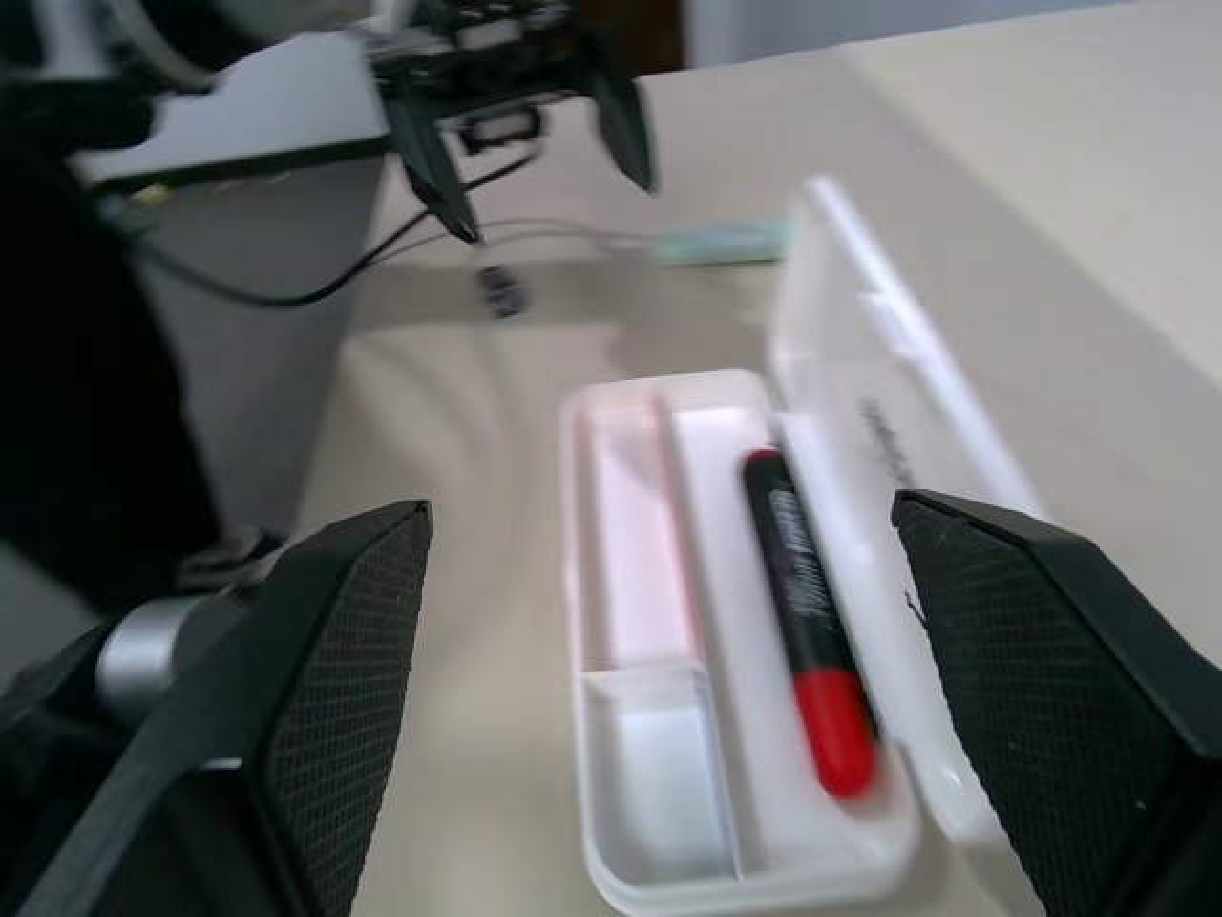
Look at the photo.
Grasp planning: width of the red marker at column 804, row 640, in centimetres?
1.8 centimetres.
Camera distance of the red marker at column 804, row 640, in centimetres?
22.2 centimetres.
